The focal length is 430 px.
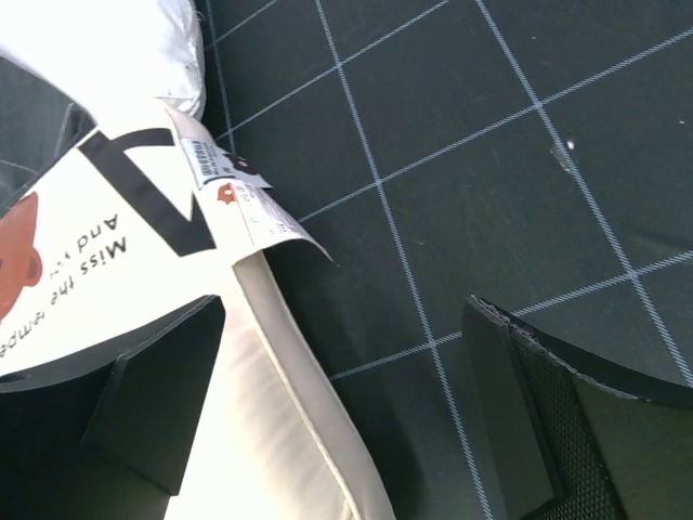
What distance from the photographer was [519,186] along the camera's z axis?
23.6cm

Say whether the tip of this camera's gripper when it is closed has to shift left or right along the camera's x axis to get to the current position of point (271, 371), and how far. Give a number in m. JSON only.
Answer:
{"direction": "left", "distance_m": 0.030}

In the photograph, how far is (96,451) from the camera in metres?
0.077

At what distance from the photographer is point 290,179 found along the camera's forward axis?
1.006ft

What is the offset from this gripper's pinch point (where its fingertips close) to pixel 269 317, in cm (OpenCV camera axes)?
(-3.5, 1.0, 5.2)

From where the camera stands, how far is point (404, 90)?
0.286 m

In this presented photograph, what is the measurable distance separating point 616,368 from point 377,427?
0.168 metres

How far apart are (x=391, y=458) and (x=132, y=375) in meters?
0.174

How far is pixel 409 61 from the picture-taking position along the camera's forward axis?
29.0cm

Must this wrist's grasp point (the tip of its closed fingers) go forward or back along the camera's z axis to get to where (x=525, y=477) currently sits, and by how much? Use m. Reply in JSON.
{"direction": "back", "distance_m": 0.050}

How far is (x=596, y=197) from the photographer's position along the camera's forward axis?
217mm

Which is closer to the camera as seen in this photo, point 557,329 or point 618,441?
point 618,441

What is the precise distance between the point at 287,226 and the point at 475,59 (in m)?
0.166

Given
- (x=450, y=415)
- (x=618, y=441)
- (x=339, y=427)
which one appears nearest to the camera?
(x=618, y=441)

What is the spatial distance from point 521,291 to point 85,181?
9.62 inches

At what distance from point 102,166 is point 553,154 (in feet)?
0.819

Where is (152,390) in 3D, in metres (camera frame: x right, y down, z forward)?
(-0.046, 0.031, 0.098)

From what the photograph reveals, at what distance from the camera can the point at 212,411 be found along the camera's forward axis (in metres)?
0.180

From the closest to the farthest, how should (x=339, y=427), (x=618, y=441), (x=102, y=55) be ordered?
1. (x=618, y=441)
2. (x=339, y=427)
3. (x=102, y=55)

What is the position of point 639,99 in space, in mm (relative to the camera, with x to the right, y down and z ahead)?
(153, -84, 221)

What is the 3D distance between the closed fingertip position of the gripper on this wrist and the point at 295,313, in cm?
13.0

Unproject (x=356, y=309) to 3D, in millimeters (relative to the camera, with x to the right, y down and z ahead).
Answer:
(5, 30, 257)

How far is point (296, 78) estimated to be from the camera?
333mm

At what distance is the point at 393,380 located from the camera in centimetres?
23.6

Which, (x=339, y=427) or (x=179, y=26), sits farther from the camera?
(x=179, y=26)

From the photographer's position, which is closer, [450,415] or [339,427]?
[339,427]

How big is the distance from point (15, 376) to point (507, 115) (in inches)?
10.06
